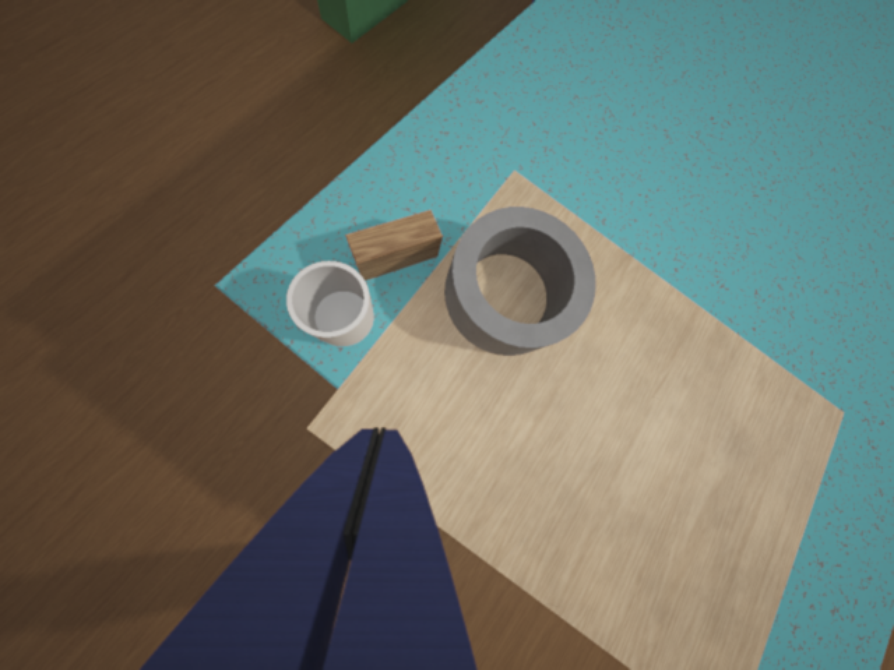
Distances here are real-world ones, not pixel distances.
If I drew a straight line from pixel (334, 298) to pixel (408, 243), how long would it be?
0.076 m.
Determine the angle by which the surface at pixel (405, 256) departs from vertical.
1 deg.
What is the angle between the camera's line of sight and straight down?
13 deg.
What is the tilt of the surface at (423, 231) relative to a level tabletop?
0 deg.
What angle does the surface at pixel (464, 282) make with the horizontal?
0 deg.
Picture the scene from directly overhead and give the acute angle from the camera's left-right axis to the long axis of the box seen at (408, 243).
23 deg.
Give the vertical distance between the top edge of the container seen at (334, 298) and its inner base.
0.048 m.
